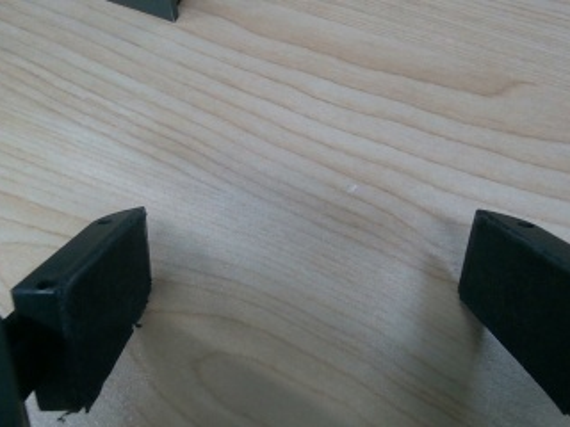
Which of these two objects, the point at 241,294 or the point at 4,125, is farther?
the point at 4,125

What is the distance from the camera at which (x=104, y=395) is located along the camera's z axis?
8.9cm

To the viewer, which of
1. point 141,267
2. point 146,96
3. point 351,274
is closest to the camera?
point 141,267

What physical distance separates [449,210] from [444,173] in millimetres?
13

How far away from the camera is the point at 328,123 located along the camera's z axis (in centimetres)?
12.8

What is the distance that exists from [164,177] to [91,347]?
0.204 ft

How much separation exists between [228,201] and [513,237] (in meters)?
0.071

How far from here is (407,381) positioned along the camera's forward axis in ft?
0.304

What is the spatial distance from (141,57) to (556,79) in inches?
5.85

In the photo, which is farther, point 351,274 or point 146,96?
point 146,96

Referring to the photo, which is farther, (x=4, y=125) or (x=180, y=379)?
(x=4, y=125)

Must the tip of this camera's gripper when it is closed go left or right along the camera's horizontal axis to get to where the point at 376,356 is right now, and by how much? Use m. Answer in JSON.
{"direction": "right", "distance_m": 0.019}

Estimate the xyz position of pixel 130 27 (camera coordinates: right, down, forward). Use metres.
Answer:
(-0.060, -0.072, 0.147)

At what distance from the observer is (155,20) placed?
0.490 ft

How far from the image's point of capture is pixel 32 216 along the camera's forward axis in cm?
10.9

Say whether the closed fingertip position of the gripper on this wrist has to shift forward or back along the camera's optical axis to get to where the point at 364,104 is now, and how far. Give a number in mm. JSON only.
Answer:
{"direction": "forward", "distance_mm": 19}

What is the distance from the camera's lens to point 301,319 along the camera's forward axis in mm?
98

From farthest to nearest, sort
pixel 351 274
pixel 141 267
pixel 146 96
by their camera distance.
pixel 146 96
pixel 351 274
pixel 141 267

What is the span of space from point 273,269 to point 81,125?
0.265 ft

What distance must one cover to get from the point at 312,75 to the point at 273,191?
50 millimetres

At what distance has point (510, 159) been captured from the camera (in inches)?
4.86

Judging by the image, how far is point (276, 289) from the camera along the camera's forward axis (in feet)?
0.334

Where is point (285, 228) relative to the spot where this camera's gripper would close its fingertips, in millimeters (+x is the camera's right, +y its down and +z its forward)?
(-3, -2, -3)

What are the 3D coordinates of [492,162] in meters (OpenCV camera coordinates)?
(0.064, -0.016, 0.123)

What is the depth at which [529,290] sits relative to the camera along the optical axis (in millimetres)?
72

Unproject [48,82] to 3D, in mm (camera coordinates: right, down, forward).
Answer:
(-84, -47, 133)

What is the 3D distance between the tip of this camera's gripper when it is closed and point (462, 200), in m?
0.050
